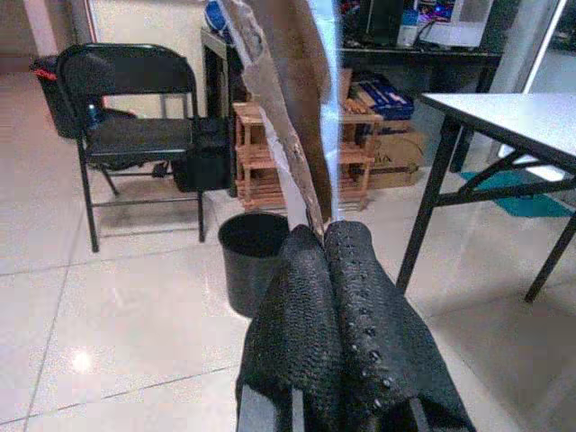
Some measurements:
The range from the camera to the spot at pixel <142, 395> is 84.2 centimetres.
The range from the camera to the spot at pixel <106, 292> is 109.3 centimetres.
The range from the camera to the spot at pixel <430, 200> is 82.5 centimetres.
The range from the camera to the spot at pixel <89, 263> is 120.3 centimetres.
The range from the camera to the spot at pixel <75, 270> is 116.8 centimetres.
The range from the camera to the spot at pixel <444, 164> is 78.7 centimetres.
